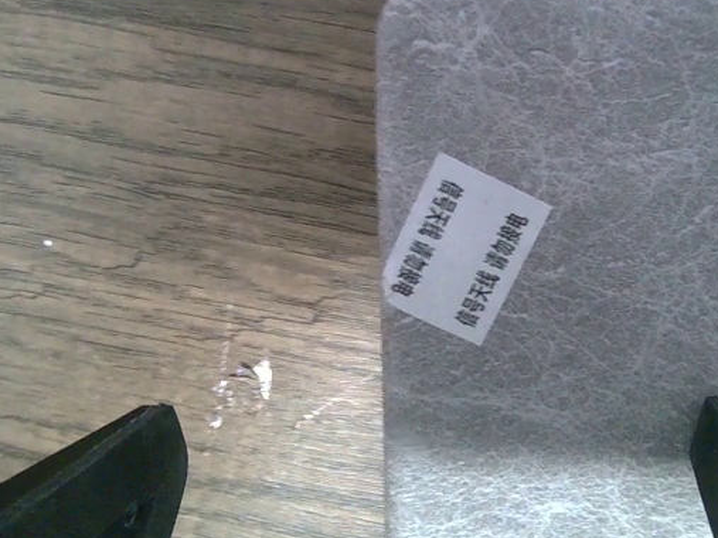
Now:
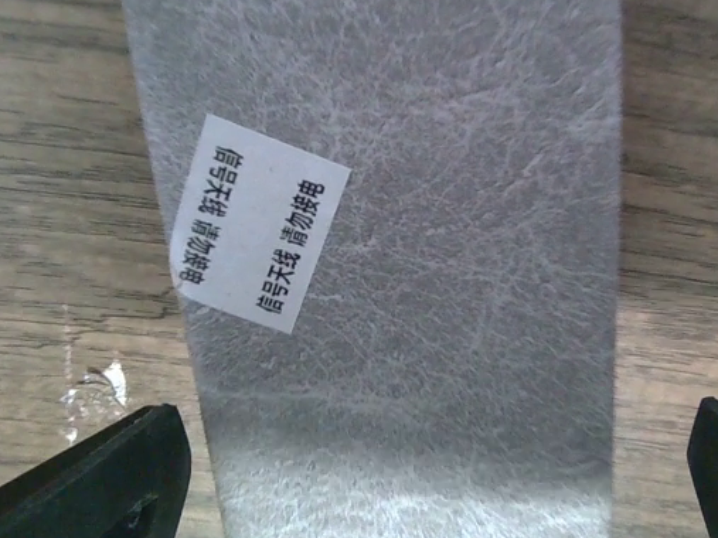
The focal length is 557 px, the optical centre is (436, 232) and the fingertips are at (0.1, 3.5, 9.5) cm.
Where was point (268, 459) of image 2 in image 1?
[442, 459]
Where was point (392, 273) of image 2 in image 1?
[575, 298]
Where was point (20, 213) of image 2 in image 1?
[207, 221]
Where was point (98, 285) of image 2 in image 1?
[262, 289]
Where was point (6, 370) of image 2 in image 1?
[171, 357]
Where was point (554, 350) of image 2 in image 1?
[705, 376]
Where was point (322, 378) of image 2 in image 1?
[501, 387]
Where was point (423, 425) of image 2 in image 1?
[583, 436]
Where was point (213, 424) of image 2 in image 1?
[397, 423]
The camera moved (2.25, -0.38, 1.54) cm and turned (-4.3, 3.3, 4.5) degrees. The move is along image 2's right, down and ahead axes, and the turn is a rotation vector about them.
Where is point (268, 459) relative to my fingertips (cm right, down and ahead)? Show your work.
In image 1: (442, 459)
Lens distortion: small
Corrected for the turn = (442, 459) rotated by (4.3, -3.3, -4.5) degrees = (426, 412)
Shift in x = 426 - 268 = 158 px
Pixels from centre = 426 - 436 = -10 px
Depth = (focal length * move right - pixels from centre * move ahead) / shift = (557 * 2.25 - (-10) * 1.54) / 158 = (1253.25 - (-15.4)) / 158 = 1268.65 / 158 = 8.0 cm
Right of the camera = (x - centre x) * depth / focal length = (268 - 436) * 8.0 / 557 = -2.4 cm
Down from the camera = (y - centre y) * depth / focal length = (459 - 232) * 8.0 / 557 = 3.3 cm
Offset = (right, down, depth) - fingertips = (-2.4, 3.3, 8.0) - (0.1, 3.5, 9.5) = (-2.5, -0.2, -1.5) cm
Would closing now pinch that exact spot? maybe
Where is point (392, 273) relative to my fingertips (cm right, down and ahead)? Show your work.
In image 1: (575, 298)
Lens distortion: small
Corrected for the turn = (575, 298) rotated by (4.3, -3.3, -4.5) degrees = (544, 246)
Shift in x = 544 - 392 = 152 px
Pixels from centre = 544 - 436 = 108 px
Depth = (focal length * move right - pixels from centre * move ahead) / shift = (557 * 2.25 - 108 * 1.54) / 152 = (1253.25 - 166.32) / 152 = 1086.93 / 152 = 7.2 cm
Right of the camera = (x - centre x) * depth / focal length = (392 - 436) * 7.2 / 557 = -0.6 cm
Down from the camera = (y - centre y) * depth / focal length = (273 - 232) * 7.2 / 557 = 0.5 cm
Offset = (right, down, depth) - fingertips = (-0.6, 0.5, 7.2) - (0.1, 3.5, 9.5) = (-0.7, -3.0, -2.3) cm
Would closing now pinch that exact spot? no
